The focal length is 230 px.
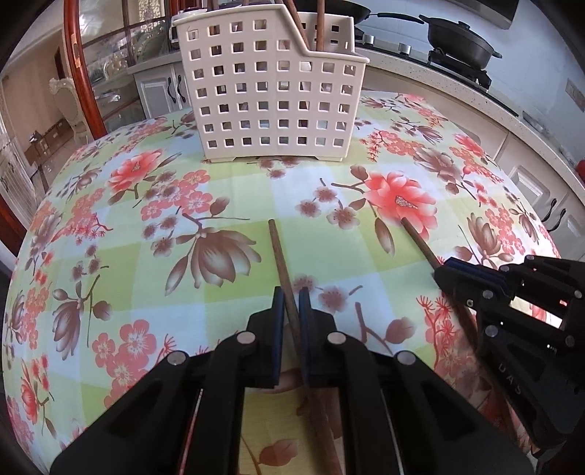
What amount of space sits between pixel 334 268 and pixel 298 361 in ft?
0.210

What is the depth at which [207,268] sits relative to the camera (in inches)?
5.61

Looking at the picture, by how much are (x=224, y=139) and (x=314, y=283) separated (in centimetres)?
15.1

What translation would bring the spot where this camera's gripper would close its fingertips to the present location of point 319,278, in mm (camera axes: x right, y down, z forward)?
(18, -11, 10)

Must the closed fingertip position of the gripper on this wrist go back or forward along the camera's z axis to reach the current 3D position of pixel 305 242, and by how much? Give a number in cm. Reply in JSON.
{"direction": "forward", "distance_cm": 2.6}

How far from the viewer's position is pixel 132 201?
18.1cm

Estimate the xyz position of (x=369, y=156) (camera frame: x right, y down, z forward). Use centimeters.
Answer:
(8.5, -9.1, 22.4)

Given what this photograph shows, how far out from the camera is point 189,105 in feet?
2.421

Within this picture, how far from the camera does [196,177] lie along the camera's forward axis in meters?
0.198

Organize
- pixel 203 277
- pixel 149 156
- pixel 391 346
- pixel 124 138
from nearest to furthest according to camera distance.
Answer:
pixel 391 346
pixel 203 277
pixel 149 156
pixel 124 138

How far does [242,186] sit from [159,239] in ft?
0.277

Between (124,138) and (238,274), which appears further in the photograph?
(124,138)

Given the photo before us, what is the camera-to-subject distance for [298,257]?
0.149m

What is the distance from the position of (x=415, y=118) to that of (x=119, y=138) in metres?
0.523

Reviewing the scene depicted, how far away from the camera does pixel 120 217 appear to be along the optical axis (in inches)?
6.66

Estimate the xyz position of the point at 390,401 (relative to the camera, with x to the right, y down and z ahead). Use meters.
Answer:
(0.033, 0.053, 0.055)

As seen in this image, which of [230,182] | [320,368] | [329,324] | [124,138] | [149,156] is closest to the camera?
[320,368]

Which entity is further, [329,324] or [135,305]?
[135,305]

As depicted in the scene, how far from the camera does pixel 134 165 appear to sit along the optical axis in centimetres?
21.8

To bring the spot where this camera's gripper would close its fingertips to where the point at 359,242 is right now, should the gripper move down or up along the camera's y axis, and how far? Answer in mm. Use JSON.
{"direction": "up", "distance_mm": 33}

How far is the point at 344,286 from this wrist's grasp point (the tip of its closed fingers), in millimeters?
35

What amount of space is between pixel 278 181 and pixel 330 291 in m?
0.107

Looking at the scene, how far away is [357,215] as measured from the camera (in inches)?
6.79

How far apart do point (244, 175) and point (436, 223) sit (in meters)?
0.179

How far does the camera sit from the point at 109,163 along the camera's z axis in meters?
0.228

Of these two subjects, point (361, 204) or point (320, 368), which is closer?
point (320, 368)

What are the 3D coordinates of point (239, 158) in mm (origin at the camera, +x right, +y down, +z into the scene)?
(-53, -83, 214)
